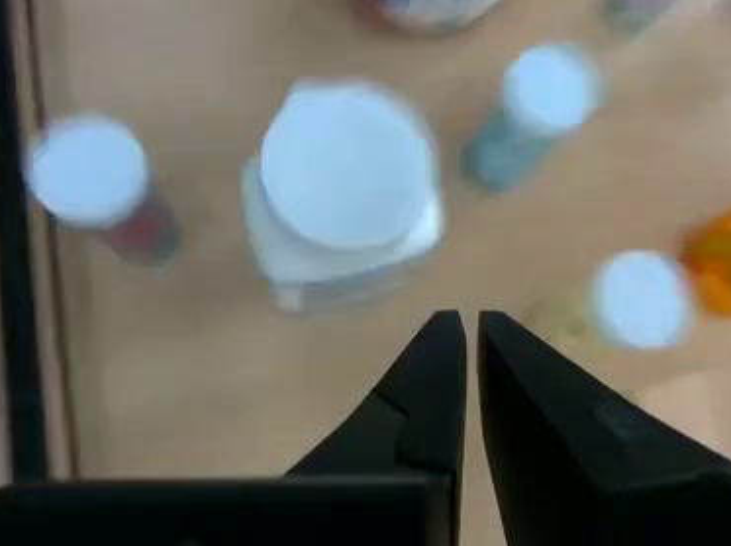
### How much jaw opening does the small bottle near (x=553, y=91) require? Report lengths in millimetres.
22

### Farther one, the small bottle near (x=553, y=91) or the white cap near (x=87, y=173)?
small bottle

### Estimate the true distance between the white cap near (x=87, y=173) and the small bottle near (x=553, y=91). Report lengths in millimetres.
124

